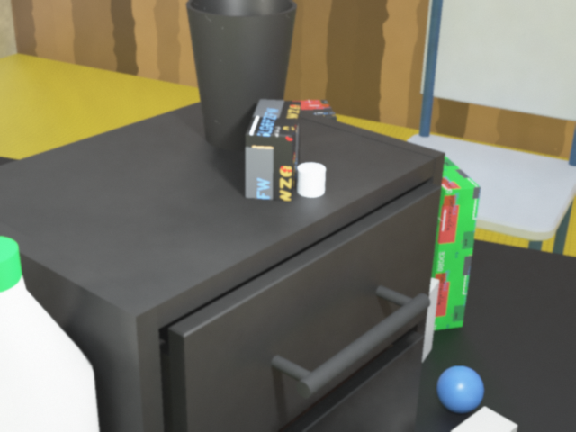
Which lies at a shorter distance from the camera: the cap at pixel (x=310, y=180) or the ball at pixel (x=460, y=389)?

The cap

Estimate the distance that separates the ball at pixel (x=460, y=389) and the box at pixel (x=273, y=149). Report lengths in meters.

Approx. 0.344 m

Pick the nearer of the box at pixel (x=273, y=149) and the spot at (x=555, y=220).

The box at pixel (x=273, y=149)

